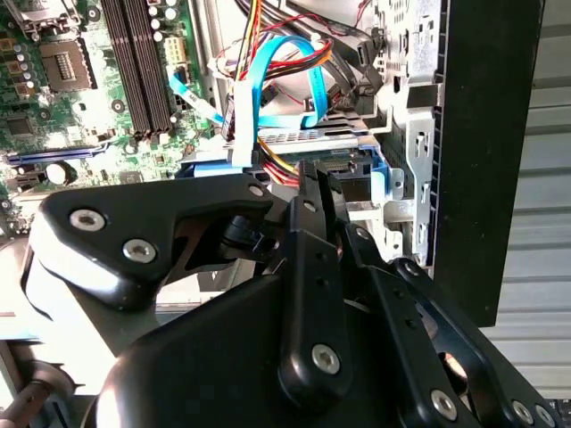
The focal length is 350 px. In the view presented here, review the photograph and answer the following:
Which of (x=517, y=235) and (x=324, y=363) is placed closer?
(x=324, y=363)

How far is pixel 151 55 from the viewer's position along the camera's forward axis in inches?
11.48

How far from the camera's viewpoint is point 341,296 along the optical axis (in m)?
0.085

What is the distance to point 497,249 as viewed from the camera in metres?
0.171

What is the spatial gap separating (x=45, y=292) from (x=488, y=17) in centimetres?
16.8

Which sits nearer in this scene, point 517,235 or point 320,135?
point 320,135

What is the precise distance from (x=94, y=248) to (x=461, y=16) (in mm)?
149

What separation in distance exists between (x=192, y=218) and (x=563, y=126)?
0.352 meters

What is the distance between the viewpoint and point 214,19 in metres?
0.291

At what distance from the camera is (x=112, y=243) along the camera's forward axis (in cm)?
7.2

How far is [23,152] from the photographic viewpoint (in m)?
0.342

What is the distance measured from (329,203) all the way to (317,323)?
0.078 m

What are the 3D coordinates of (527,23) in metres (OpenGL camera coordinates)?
(0.093, 0.072, -0.133)

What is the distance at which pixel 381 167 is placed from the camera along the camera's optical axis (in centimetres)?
17.6

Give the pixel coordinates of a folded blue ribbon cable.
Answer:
(258,78)

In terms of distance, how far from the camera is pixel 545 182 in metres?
0.328

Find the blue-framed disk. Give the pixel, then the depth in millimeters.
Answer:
[357, 169], 183 millimeters

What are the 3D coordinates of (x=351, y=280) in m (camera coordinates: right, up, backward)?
(0.021, -0.021, -0.111)

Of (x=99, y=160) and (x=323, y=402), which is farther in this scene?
(x=99, y=160)
